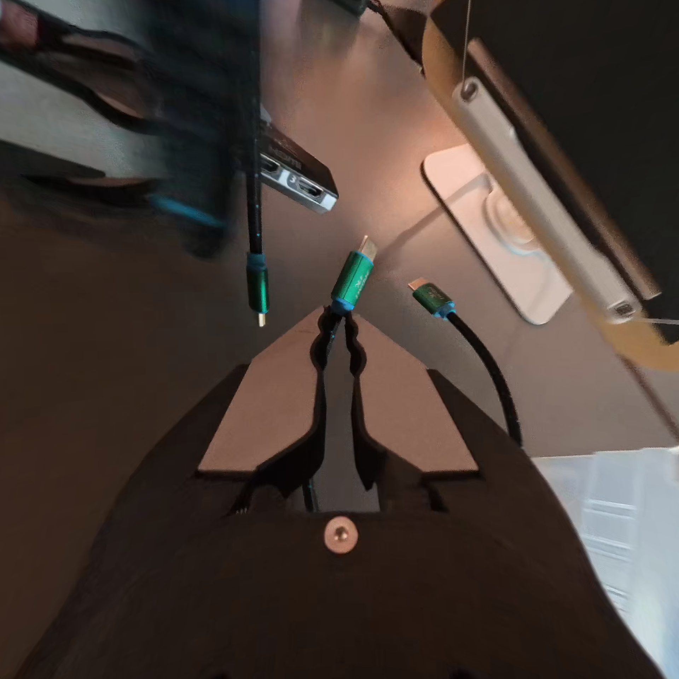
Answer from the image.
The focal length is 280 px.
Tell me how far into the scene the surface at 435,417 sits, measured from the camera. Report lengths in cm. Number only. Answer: 8
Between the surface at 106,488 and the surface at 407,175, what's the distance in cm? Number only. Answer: 34
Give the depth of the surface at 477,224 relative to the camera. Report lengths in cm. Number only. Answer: 32
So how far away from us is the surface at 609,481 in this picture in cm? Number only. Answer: 19
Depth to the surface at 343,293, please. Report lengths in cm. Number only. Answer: 15
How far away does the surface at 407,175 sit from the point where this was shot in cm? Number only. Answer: 30
